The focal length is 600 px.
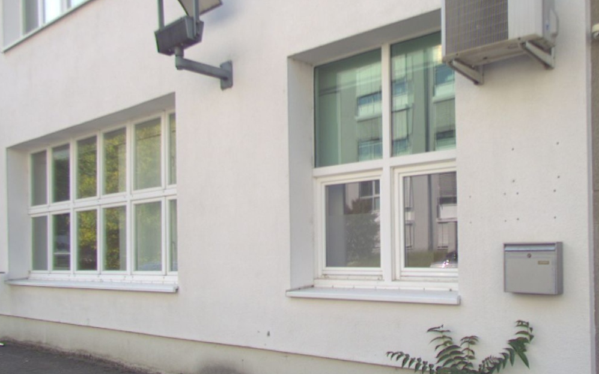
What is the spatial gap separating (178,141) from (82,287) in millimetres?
2644

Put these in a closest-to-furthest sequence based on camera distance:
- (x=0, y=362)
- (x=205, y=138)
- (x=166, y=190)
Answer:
(x=205, y=138) → (x=166, y=190) → (x=0, y=362)

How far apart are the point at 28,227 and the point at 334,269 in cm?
672

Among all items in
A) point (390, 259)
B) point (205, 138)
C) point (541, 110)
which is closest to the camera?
point (541, 110)

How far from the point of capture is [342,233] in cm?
589

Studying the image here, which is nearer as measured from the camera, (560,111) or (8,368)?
(560,111)

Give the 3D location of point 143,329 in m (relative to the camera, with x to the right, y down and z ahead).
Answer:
(-1.80, 1.62, 7.01)

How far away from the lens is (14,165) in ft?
33.5

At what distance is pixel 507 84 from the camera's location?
4.01 meters

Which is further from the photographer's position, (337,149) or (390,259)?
(337,149)

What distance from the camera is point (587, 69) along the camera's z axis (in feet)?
11.9

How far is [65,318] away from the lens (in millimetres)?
8404

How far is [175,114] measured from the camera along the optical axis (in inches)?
266

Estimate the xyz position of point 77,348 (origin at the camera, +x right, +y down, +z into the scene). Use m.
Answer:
(-3.01, 2.15, 8.26)

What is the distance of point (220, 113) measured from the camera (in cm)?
622

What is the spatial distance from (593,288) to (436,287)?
4.45ft

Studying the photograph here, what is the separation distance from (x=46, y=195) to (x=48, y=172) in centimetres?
94

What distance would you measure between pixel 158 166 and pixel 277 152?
2954 millimetres

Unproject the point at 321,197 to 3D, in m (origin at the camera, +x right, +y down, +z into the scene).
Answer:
(0.21, 0.10, 5.68)

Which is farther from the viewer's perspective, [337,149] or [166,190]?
[166,190]

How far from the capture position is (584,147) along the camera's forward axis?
361 cm

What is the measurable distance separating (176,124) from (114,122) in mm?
1066

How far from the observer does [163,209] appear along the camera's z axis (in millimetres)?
7401
